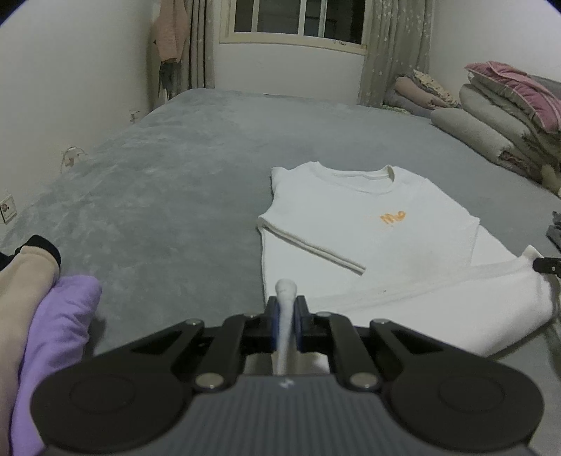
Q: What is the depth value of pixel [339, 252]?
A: about 26.3 cm
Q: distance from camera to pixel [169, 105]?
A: about 94.5 cm
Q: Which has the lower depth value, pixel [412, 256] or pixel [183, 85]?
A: pixel [412, 256]
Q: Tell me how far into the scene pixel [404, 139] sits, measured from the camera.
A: about 76.0 cm
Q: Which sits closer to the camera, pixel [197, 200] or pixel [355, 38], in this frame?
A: pixel [197, 200]
